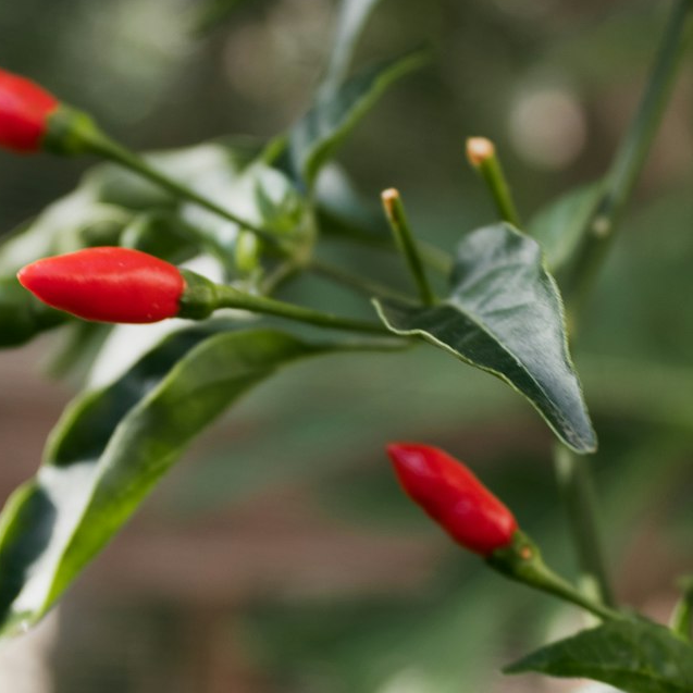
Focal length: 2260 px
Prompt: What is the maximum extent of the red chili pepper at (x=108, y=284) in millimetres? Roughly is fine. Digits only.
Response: 19

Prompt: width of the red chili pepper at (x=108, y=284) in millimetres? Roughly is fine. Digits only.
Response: 8

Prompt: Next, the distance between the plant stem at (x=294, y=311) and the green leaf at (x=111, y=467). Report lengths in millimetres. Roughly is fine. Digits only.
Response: 30

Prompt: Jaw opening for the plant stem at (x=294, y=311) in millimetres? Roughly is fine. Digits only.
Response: 2

